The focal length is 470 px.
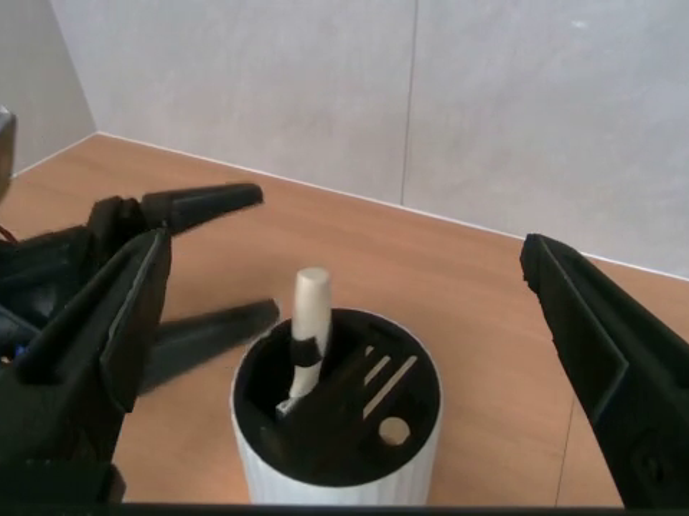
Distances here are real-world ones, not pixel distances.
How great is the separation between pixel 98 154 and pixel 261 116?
1.450 ft

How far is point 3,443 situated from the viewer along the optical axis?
61 mm

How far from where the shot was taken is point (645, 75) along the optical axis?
0.54m

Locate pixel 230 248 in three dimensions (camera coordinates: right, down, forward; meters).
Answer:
(-0.192, -0.016, 0.770)

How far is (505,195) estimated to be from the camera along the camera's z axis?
2.348ft

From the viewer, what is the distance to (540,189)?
2.247ft

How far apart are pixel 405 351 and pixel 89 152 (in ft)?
3.15

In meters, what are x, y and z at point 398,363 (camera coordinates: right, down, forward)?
(0.038, 0.076, 0.339)

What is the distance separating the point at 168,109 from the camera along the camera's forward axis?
93.9 centimetres

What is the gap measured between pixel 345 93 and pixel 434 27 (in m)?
0.17

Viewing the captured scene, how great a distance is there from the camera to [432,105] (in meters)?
0.68

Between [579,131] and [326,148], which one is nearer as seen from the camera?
[579,131]

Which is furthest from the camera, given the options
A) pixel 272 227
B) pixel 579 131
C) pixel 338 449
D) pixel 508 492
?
pixel 272 227

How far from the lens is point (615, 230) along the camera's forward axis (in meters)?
0.67

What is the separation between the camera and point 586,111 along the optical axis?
59.2 cm

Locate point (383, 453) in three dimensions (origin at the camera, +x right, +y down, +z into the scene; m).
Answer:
(0.024, 0.123, 0.293)

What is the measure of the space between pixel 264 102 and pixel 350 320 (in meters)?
0.57

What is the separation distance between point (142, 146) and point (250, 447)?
3.046 ft

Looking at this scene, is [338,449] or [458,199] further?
[458,199]

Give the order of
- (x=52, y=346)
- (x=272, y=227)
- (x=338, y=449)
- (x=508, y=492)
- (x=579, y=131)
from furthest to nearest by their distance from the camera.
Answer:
(x=272, y=227), (x=579, y=131), (x=508, y=492), (x=338, y=449), (x=52, y=346)

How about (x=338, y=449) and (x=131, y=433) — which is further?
(x=131, y=433)

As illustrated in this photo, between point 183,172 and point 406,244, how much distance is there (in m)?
0.51

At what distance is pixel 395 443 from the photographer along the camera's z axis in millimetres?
297
